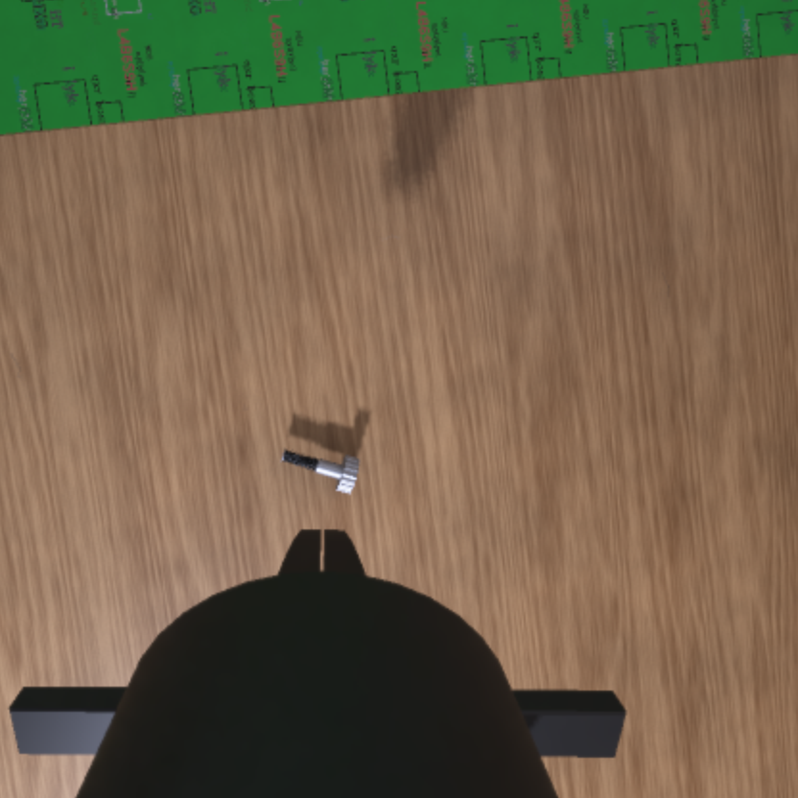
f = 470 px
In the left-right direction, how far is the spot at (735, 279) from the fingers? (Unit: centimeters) 23.3 centimeters to the right
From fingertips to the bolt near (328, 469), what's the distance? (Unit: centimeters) 7.4 centimeters
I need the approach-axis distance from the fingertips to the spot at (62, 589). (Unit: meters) 0.064 meters
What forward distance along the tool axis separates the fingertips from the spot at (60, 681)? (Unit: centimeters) 5.1 centimeters
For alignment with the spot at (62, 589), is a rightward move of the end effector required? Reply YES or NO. NO
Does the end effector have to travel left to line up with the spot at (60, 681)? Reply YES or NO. YES
